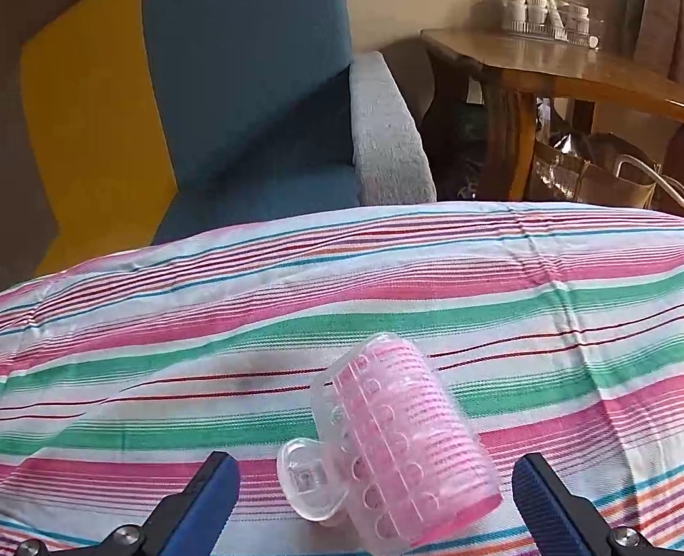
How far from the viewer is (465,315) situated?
16.4 centimetres

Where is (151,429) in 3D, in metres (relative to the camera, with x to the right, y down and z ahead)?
(-0.086, 0.063, 0.146)

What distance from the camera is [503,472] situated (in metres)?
0.112

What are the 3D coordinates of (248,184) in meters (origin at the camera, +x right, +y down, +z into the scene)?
(-0.177, -0.181, 0.706)

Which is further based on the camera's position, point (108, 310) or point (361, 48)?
point (361, 48)

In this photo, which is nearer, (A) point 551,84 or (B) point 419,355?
(B) point 419,355

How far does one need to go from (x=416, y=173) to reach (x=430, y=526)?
27.9cm

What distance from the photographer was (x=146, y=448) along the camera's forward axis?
14.0 centimetres

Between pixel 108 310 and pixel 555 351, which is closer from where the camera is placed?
pixel 555 351

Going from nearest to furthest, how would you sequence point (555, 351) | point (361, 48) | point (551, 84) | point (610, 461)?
point (610, 461), point (555, 351), point (551, 84), point (361, 48)

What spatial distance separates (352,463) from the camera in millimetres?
103

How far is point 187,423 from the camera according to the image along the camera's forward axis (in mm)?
146

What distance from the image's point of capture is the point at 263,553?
4.13 inches

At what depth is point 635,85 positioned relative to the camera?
425 millimetres

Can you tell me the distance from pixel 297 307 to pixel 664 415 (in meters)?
0.174

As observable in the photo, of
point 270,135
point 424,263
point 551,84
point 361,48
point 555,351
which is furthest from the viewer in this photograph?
point 361,48

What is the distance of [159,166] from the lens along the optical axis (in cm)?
71.2

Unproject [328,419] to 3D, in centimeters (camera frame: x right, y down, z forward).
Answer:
(-0.5, 4.4, 11.5)

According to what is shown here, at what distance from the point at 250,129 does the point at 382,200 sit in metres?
0.477

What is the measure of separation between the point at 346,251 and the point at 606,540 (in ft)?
0.579

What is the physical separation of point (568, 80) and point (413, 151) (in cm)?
30.0

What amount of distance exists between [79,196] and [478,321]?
91.7 centimetres

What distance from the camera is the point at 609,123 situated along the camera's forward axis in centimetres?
85.6
